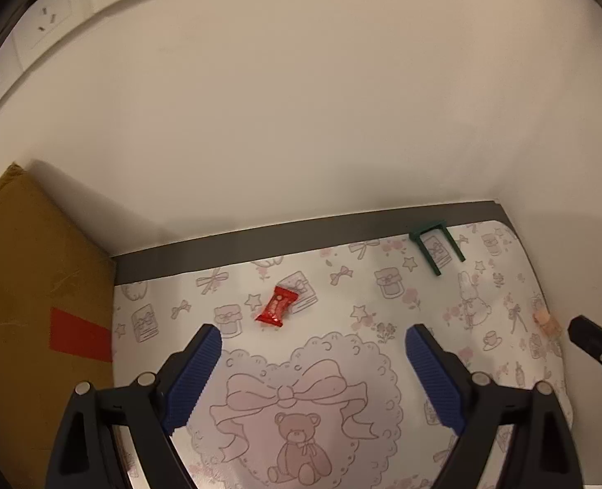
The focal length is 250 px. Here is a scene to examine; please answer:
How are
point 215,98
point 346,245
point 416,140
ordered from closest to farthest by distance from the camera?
point 215,98 < point 416,140 < point 346,245

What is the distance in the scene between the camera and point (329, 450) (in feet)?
0.618

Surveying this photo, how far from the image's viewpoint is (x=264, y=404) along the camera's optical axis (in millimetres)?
214

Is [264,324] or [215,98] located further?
[264,324]

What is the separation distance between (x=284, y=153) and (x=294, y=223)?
109 mm

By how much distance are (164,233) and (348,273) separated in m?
0.229

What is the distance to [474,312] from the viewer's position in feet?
0.832

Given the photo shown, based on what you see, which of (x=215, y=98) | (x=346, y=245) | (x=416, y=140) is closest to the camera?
(x=215, y=98)

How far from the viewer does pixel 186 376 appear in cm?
7.4

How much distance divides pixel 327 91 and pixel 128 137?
16.7 cm

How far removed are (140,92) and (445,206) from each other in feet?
1.282

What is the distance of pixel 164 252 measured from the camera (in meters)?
0.299

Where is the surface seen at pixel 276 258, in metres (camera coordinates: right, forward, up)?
(-0.029, 0.293, -0.016)

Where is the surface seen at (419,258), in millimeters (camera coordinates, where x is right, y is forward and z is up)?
(148, 291, -16)

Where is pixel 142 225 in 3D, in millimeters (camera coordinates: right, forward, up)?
(-189, 259, 25)

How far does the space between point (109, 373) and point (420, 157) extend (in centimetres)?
43.8

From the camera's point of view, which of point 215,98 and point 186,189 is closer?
point 215,98

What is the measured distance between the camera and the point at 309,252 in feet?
0.971

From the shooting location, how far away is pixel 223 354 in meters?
0.241

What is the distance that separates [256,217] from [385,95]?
194 millimetres

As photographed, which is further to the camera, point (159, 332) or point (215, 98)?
point (159, 332)

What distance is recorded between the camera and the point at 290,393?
8.64 inches

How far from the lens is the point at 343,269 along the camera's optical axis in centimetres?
28.7
